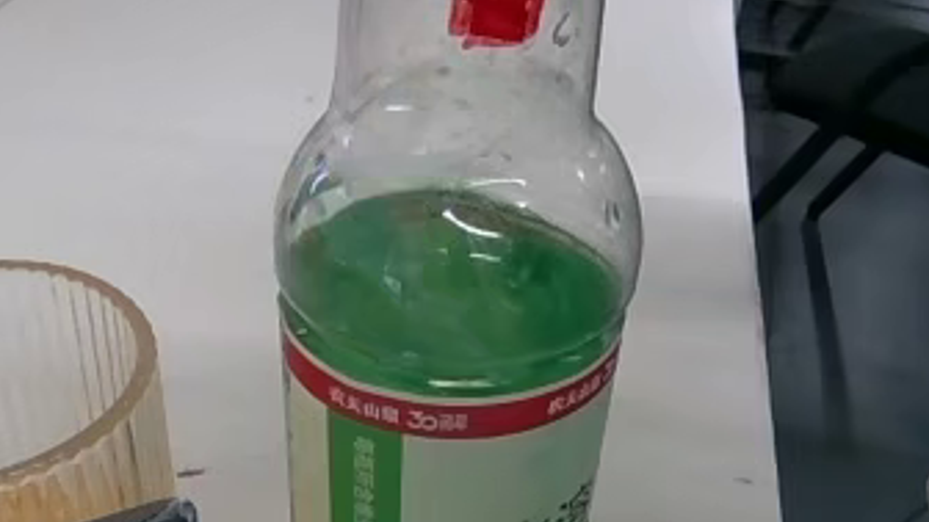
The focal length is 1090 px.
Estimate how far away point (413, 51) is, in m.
0.161
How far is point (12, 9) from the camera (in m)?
0.567
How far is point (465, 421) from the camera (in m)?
0.178
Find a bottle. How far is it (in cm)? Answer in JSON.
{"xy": [457, 205], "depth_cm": 16.7}
